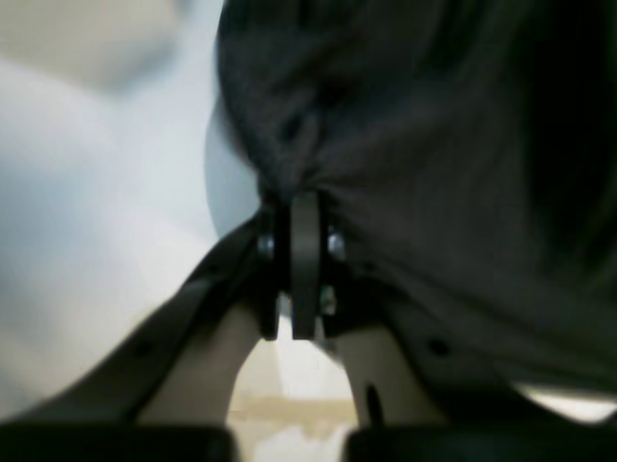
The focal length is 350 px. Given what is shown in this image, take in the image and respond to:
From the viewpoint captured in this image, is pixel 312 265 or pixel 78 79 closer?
pixel 312 265

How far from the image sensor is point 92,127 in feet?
0.601

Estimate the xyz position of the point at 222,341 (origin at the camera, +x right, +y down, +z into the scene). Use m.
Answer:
(-0.019, 0.025, 0.077)

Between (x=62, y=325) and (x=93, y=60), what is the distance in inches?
5.68

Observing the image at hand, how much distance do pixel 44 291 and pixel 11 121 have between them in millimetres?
95

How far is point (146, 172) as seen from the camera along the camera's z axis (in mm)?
184

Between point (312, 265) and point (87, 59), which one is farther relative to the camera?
point (87, 59)

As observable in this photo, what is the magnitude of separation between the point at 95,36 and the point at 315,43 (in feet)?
0.393

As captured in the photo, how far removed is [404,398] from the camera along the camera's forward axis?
0.062m

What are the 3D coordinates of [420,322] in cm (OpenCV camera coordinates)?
(2.2, 1.8, 6.9)

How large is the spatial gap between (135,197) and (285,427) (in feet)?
0.476

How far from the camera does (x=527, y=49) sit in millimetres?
194

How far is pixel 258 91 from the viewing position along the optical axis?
0.548 ft

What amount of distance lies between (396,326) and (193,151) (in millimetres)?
153

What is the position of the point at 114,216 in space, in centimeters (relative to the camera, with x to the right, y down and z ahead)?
(-10.4, -0.8, 18.3)

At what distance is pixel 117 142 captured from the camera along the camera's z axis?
0.602ft

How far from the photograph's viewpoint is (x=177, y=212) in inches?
7.24

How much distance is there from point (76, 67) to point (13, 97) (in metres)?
0.039

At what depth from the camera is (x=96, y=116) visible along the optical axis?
183mm

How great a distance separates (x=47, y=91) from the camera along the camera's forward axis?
7.22 inches
